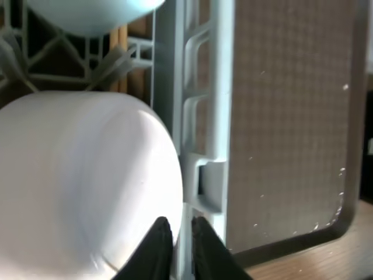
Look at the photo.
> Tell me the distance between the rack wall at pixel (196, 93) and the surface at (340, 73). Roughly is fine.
29 centimeters.
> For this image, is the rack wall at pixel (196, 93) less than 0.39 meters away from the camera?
Yes.
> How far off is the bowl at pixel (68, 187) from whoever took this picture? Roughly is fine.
9 centimeters.
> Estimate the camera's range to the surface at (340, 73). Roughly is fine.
36 centimeters.
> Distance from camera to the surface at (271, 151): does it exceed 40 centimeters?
No.
